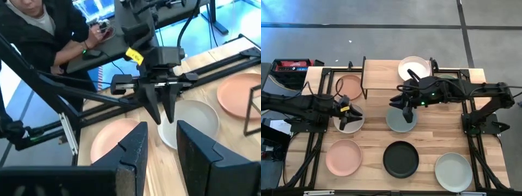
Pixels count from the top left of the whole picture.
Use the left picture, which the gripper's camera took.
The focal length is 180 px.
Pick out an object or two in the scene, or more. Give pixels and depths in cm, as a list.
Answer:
- person [33,27]: 91.9 cm

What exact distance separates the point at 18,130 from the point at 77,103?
23.8 cm

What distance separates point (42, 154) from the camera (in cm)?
194.7

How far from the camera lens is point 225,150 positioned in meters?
0.07

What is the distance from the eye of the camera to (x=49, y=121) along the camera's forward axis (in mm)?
2296

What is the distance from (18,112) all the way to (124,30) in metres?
2.92

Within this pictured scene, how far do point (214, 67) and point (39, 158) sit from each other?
1.95 m

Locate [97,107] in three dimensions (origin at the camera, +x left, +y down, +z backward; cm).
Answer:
(13.3, 4.1, -73.9)

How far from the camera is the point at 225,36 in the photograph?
221.7cm

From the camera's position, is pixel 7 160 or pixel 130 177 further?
pixel 7 160

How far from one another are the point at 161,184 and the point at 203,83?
0.39m

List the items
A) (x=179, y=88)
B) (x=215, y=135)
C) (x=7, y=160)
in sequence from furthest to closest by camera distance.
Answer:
1. (x=7, y=160)
2. (x=215, y=135)
3. (x=179, y=88)

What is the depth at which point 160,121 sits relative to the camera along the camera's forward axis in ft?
1.07

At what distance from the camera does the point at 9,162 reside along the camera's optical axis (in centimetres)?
205.4

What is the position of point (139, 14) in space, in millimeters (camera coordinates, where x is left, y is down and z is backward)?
(-16, -153, -324)

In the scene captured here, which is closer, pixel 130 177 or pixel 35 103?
pixel 130 177

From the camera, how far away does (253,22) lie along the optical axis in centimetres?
221.0

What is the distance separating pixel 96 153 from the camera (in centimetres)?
59.5
